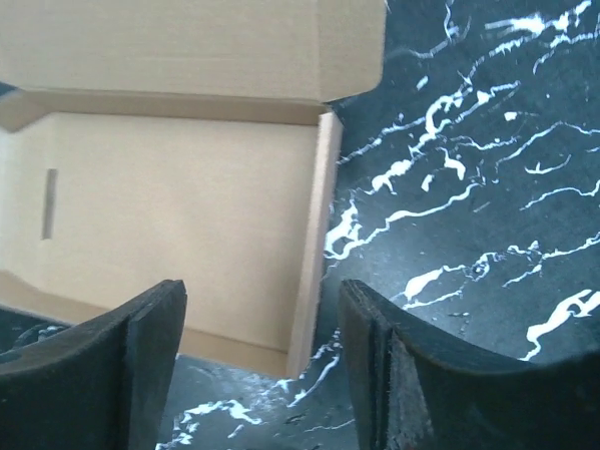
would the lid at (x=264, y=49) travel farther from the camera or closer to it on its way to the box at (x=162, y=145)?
farther
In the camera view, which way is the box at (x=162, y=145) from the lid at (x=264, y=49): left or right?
left
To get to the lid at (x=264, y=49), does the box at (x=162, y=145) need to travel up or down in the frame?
up
